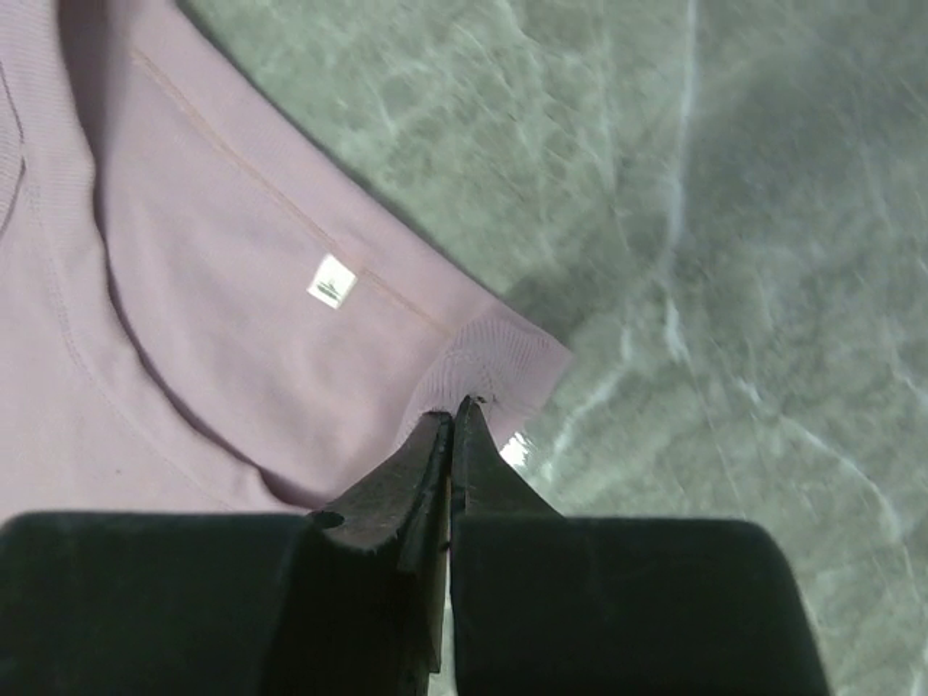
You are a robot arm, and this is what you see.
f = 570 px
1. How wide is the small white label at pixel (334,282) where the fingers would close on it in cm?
1.3 cm
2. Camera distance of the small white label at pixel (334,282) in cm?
19.6 cm
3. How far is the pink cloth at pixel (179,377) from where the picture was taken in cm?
21.0 cm
